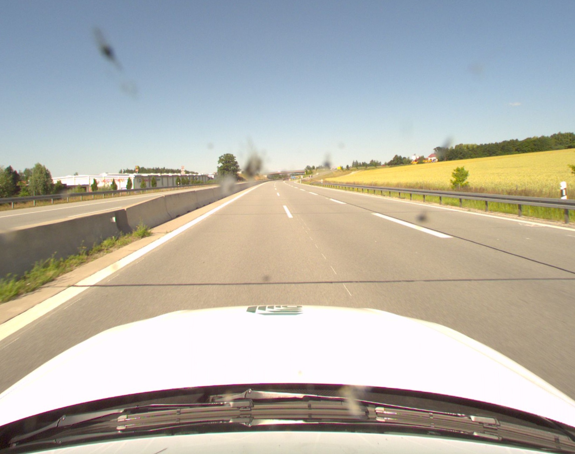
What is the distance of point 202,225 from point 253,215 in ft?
10.4

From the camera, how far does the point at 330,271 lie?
5.75 m

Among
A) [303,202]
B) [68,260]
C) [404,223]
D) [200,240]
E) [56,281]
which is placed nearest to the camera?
[56,281]

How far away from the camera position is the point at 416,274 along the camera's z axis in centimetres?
557

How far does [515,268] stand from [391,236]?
10.8 feet

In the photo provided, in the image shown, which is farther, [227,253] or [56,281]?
[227,253]

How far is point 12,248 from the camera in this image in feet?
17.4

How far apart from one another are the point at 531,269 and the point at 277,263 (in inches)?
164

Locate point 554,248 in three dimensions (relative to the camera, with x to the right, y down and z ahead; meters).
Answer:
(5.57, 0.38, 7.60)

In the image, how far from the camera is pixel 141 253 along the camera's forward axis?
7093 millimetres

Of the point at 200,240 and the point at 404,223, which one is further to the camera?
the point at 404,223

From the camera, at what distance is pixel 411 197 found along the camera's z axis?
76.1 feet

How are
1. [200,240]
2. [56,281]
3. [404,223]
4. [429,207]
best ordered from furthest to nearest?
1. [429,207]
2. [404,223]
3. [200,240]
4. [56,281]

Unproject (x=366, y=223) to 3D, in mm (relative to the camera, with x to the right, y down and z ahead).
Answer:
(2587, -157, 11658)

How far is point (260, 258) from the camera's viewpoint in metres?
6.68

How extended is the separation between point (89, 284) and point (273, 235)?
16.1 feet

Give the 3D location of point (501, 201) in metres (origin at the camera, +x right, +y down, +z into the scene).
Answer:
(8.63, -1.11, 14.31)

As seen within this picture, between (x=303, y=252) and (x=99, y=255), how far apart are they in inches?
166

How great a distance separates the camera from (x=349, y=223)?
11.6 meters

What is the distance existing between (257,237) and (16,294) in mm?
5315

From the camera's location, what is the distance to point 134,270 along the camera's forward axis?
5.87 m

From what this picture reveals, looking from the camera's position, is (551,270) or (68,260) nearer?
(551,270)

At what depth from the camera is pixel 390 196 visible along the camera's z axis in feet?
89.4
